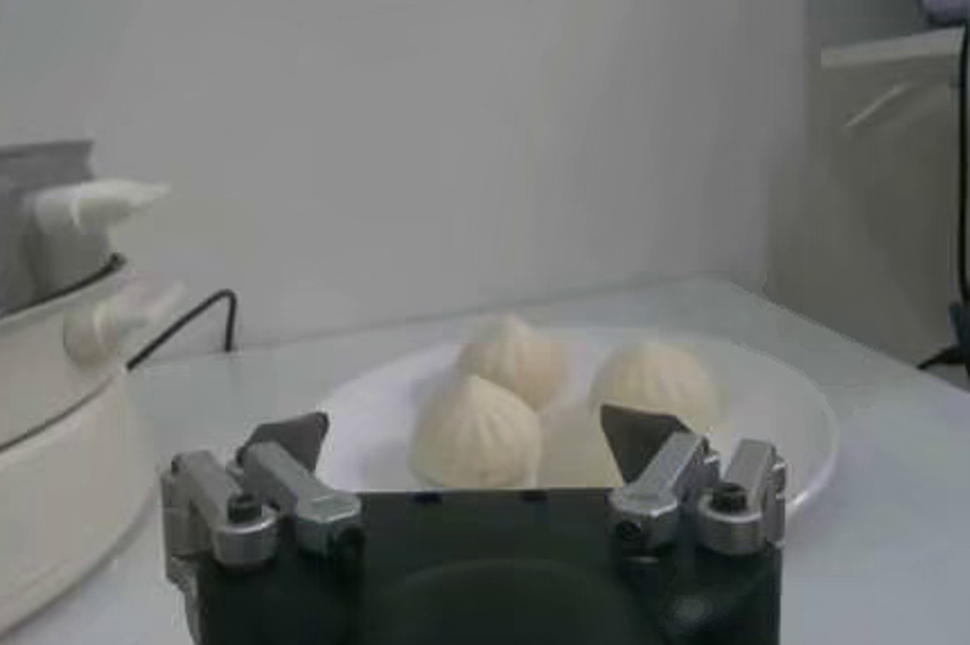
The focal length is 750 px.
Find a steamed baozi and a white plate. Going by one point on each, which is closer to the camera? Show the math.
Steamed baozi: at (515, 355), depth ≈ 50.2 cm
White plate: at (781, 411), depth ≈ 43.1 cm
Comparison: 43.1 < 50.2
Closer: white plate
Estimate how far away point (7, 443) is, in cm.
33.7
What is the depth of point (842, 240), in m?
0.81
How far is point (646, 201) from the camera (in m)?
0.78
